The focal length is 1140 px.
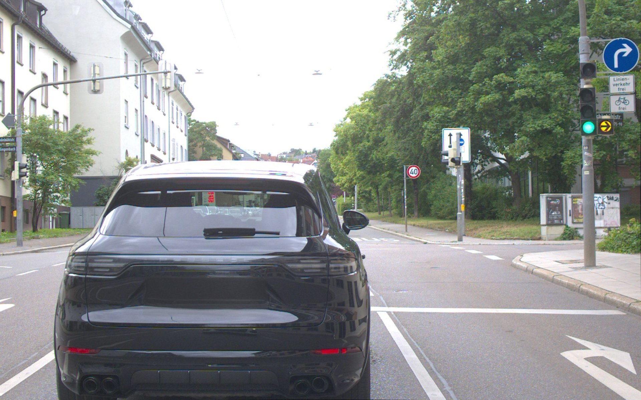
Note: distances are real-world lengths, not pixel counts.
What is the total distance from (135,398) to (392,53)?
57620mm

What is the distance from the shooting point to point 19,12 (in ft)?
178

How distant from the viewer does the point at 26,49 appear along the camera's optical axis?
5640 cm

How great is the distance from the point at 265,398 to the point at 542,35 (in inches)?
1434

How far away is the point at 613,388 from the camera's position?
28.8 feet

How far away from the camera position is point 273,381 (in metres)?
6.43

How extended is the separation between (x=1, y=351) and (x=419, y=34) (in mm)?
44554

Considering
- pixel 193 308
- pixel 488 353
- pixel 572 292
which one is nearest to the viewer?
pixel 193 308

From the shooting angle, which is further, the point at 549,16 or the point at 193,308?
the point at 549,16

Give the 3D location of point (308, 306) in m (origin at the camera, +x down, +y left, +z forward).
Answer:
(0.63, 0.05, 6.48)

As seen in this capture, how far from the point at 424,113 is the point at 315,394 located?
150 ft

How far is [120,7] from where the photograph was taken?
225 ft

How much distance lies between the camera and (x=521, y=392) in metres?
8.48

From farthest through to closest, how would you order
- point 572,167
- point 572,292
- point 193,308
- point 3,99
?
point 3,99 > point 572,167 > point 572,292 > point 193,308

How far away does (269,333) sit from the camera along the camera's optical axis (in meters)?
6.70

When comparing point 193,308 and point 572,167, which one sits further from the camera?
point 572,167

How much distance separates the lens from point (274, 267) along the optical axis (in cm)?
646

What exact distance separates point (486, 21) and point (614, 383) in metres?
35.8

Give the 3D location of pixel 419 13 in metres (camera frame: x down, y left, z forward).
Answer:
(-8.42, -4.71, 53.04)

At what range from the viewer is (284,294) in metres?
6.42

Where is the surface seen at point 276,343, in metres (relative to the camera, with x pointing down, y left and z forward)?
(0.82, 0.23, 6.36)

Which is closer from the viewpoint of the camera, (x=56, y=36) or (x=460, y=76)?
(x=460, y=76)

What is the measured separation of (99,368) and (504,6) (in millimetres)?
36793
